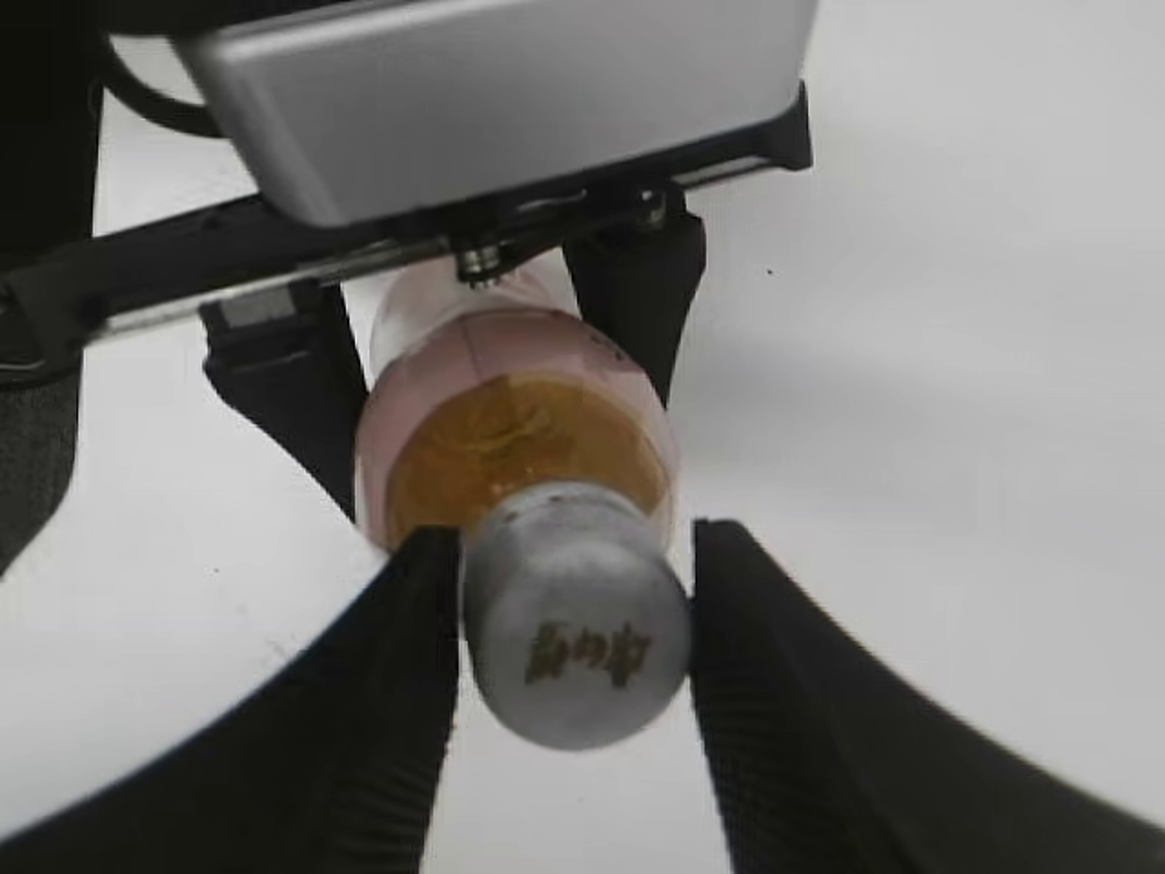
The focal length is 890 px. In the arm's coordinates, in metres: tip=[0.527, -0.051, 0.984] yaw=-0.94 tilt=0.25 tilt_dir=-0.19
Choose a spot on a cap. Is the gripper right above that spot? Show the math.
Cap: at (577, 619)
Where the gripper would land: (578, 591)
Error right in the image ~ -0.002 m
Error up in the image ~ 0.002 m
Image right, in the arm's axes = (cos(yaw), sin(yaw)) = (cos(-0.94), sin(-0.94)) = (0.590, -0.808)
Image up, in the arm's axes = (-sin(yaw), cos(yaw)) = (0.808, 0.590)
Move = error right * image right + error up * image up = -0.002 * (0.590, -0.808) + 0.002 * (0.808, 0.590) = (0.000, 0.003) m
Goal = tip + move = (0.527, -0.051) + (0.000, 0.003) = (0.527, -0.048) m
Length of the move = sqrt(0.000**2 + 0.003**2) = 0.003 m
Lined up (within 0.02 m)? 0.003 < 0.02, so yes
